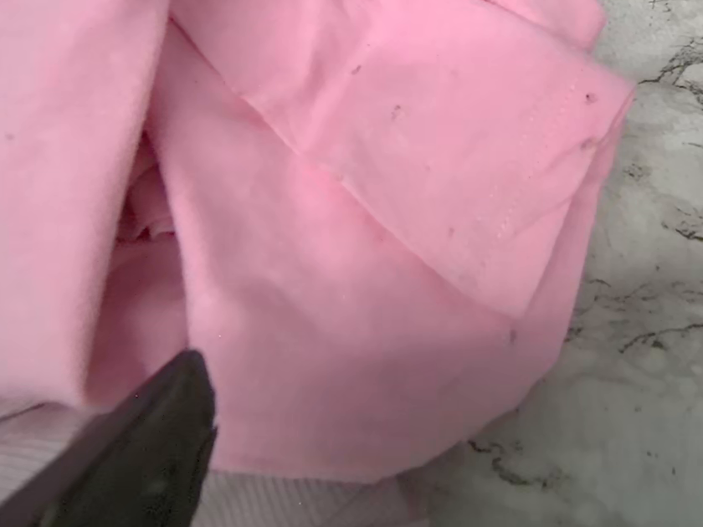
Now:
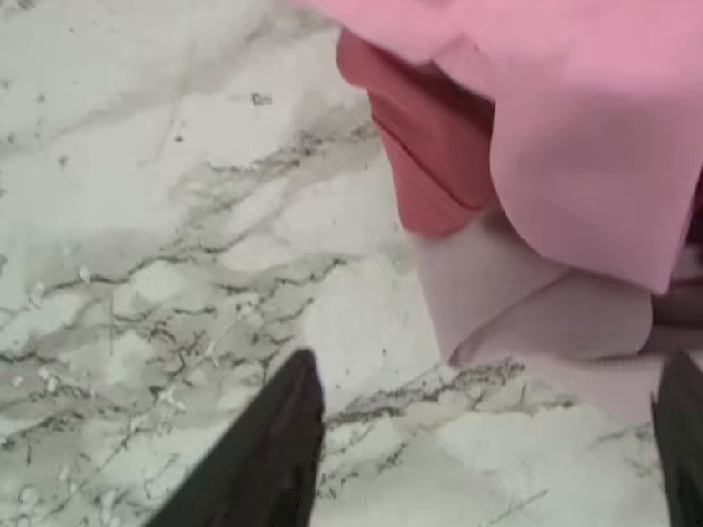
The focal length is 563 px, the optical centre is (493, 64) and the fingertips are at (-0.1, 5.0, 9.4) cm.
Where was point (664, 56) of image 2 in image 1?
[43, 74]
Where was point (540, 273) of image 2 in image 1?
out of view
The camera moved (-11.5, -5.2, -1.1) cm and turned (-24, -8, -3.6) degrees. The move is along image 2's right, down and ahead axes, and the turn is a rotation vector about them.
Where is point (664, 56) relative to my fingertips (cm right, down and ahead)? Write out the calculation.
Match in image 1: (43, 74)
Lens distortion: small
With the camera's turn undone = (43, 74) rotated by (24, 8, 3.6) degrees = (134, -191)
Shift in x = 134 - 664 = -530 px
Pixels from centre = 134 - 493 = -359 px
Depth = (focal length × move right - pixels from centre × move ahead) / shift = (563 × (-11.5) - (-359) × (-1.1)) / (-530) = (-6474.5 - 394.9) / (-530) = -6869.4 / (-530) = 13.0 cm
Right of the camera = (x - centre x) × depth / focal length = (664 - 493) × 13.0 / 563 = 3.9 cm
Down from the camera = (y - centre y) × depth / focal length = (56 - 64) × 13.0 / 563 = -0.2 cm
Offset = (right, down, depth) - fingertips = (3.9, -0.2, 13.0) - (-0.1, 5.0, 9.4) = (4.0, -5.2, 3.6) cm
Between the fingers? no
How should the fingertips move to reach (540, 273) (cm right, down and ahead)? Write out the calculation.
Match in image 1: out of view, so can't triangulate
Depth ≈ 16.3 cm
Right of the camera ≈ 1.3 cm
Down from the camera ≈ 5.7 cm
Offset = (right, down, depth) - fingertips = (1.3, 5.7, 16.3) - (-0.1, 5.0, 9.4) = (1.4, 0.7, 6.9) cm
Between the fingers? no
